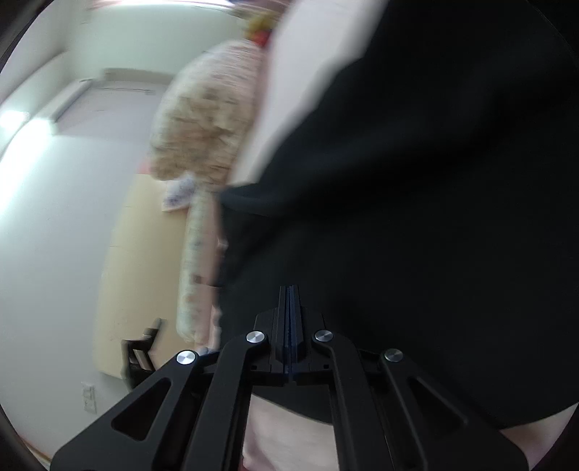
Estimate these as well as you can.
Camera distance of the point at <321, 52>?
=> Approximately 24.1 cm
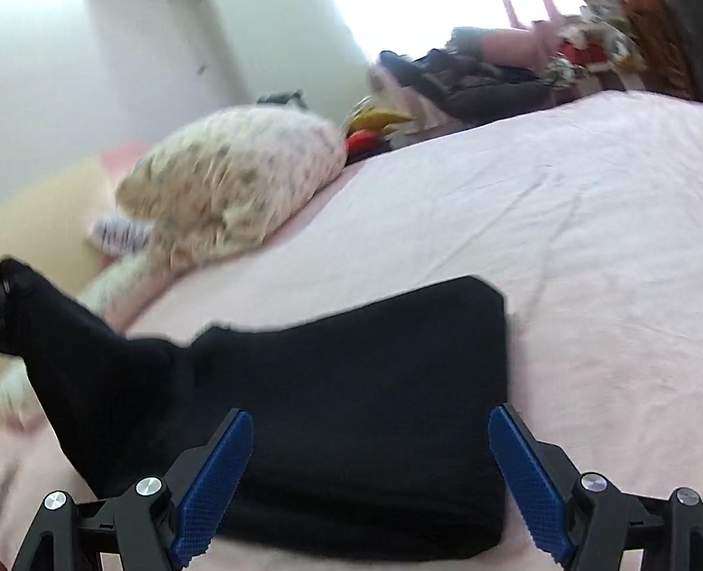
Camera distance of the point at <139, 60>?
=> Approximately 146.3 cm
